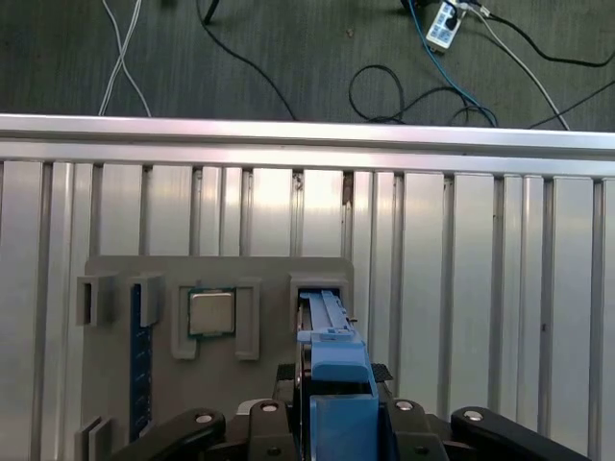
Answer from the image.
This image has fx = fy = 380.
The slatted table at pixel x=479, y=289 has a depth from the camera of 0.301 meters.
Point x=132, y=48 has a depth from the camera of 1.164 meters.
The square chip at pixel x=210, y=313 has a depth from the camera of 0.282 meters.
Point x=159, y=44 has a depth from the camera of 1.163 meters.
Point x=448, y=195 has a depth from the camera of 0.307 meters.
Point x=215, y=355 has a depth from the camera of 0.289 meters.
